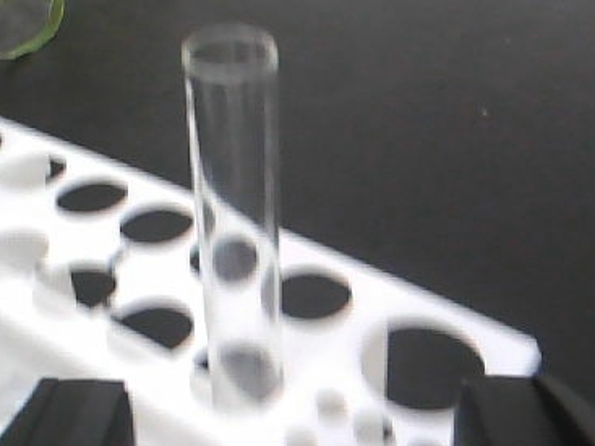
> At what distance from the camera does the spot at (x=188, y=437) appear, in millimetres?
200 millimetres.
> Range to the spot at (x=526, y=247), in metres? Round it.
0.41 metres.
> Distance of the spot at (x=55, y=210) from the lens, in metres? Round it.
0.26 metres.
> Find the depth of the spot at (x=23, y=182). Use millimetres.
294 millimetres.
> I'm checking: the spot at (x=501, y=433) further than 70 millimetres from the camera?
Yep.
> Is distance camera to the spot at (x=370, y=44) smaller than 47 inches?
Yep.
